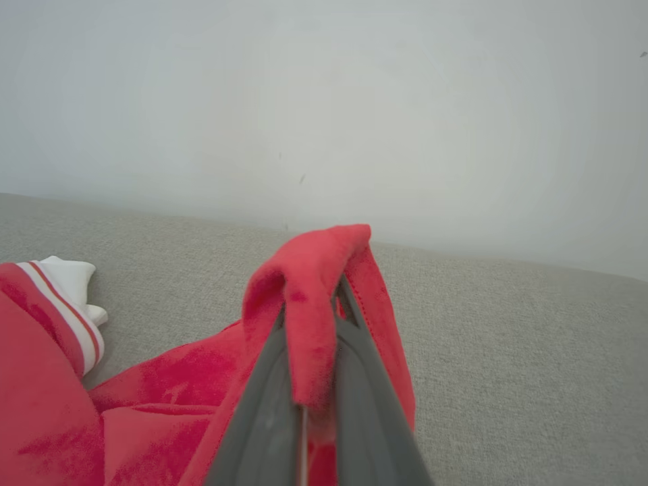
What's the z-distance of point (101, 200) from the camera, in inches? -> 24.7
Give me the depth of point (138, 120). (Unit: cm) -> 53.2
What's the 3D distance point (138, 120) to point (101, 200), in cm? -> 19.4
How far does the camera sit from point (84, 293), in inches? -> 10.7
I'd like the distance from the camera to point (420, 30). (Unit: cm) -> 39.3
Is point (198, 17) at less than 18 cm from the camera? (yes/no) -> no
